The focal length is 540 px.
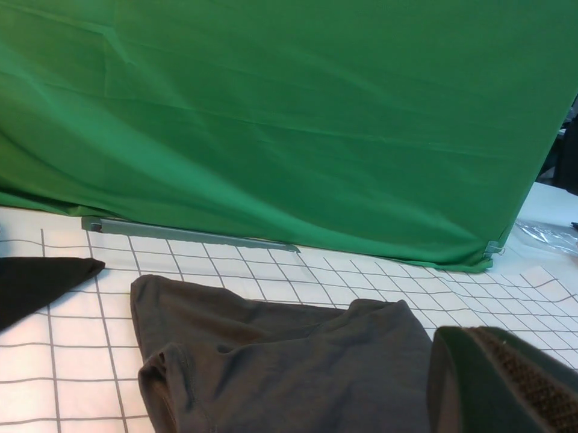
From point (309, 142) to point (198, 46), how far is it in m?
0.19

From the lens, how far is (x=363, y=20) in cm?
65.7

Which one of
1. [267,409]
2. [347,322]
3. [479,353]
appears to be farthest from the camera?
[347,322]

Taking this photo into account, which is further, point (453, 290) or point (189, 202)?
point (453, 290)

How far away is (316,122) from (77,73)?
29.0cm

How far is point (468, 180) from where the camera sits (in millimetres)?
839

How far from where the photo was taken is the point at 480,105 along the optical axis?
2.552ft

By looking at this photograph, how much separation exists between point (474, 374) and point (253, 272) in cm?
57.3

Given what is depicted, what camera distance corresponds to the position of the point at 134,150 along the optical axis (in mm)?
632

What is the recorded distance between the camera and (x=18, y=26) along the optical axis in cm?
53.7

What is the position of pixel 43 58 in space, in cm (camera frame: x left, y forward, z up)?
(25.4, 55.9, 16.4)

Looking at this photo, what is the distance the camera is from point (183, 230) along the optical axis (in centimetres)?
69.1

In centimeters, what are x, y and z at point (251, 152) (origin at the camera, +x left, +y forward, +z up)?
(4.7, 69.0, 8.2)

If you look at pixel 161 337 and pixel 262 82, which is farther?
pixel 262 82

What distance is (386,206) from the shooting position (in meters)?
0.81

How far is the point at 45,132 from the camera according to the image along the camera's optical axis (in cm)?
58.7

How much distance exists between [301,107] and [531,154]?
404 mm

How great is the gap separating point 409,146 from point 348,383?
15.82 inches

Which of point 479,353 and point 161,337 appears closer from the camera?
point 479,353

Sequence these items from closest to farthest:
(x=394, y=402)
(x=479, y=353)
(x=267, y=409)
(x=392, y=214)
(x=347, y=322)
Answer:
(x=479, y=353) → (x=267, y=409) → (x=394, y=402) → (x=347, y=322) → (x=392, y=214)

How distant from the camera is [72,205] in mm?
639

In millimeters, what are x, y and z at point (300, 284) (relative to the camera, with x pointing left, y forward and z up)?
(-14, 677, -85)

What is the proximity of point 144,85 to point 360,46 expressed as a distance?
0.26 meters
